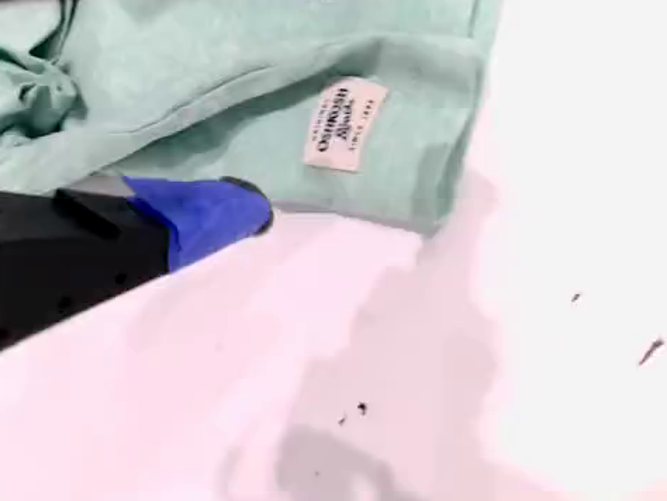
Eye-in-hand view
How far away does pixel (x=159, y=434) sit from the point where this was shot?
Roughly 0.211 metres from the viewpoint.

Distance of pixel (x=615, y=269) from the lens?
It's roughly 0.133 metres from the lens.

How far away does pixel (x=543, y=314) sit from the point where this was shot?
0.141 metres.

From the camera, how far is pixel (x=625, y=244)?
0.131 metres.

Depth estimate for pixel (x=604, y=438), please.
The depth is 0.135 metres.

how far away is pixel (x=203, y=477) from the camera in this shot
The depth is 0.200 metres.

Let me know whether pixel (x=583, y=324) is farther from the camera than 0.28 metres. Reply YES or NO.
NO

